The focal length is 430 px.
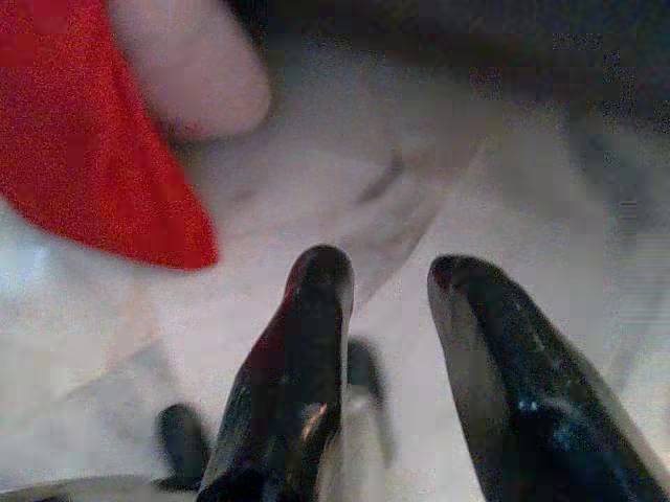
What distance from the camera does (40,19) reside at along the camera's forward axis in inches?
13.94

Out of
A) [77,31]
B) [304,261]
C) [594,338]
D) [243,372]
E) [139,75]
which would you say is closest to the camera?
[243,372]

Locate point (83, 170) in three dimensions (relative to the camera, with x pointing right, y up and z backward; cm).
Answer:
(-28.8, 8.6, -48.2)

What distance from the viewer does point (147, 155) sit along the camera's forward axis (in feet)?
1.606

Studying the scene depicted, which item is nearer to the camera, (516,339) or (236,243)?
(516,339)

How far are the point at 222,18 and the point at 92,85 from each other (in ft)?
0.524

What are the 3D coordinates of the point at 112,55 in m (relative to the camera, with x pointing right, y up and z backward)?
(-0.210, 0.180, -0.397)

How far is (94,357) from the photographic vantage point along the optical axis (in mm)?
679

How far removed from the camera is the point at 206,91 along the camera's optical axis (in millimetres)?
521

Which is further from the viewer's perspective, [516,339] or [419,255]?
[419,255]

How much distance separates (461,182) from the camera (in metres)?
0.653

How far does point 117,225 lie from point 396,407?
46.4cm

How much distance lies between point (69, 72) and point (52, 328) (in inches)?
18.89

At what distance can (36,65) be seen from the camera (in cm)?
37.9

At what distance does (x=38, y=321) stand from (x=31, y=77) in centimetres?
47.1

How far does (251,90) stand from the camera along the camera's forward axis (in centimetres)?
59.2

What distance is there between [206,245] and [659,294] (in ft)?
2.178

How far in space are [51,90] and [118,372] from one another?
45.1 cm

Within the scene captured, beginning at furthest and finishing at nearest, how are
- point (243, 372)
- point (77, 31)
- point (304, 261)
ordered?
1. point (77, 31)
2. point (304, 261)
3. point (243, 372)

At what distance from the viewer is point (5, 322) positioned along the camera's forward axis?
706 mm

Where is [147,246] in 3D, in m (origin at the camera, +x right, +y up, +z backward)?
(-0.270, 0.000, -0.605)

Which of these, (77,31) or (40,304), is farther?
(40,304)

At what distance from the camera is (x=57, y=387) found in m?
0.683
